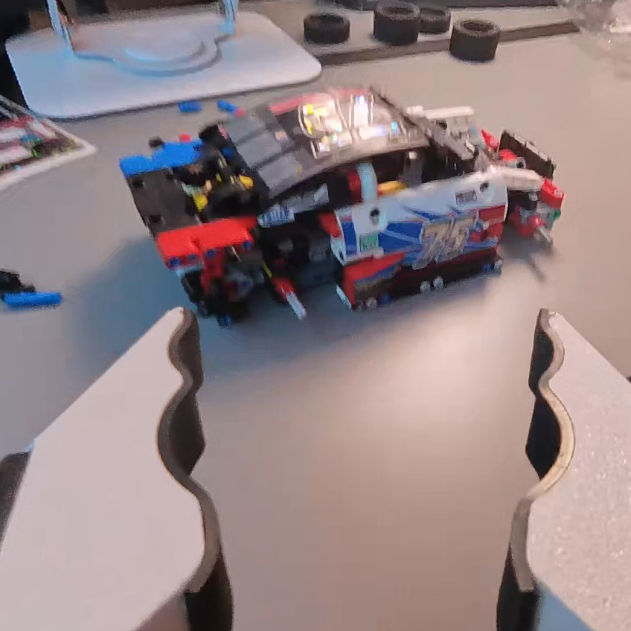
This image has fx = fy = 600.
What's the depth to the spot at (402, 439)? 0.246 meters.
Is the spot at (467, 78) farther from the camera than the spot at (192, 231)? Yep.
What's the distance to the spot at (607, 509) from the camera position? 0.075 meters.
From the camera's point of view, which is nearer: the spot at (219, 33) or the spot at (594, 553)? The spot at (594, 553).
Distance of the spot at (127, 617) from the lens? 0.066 meters.
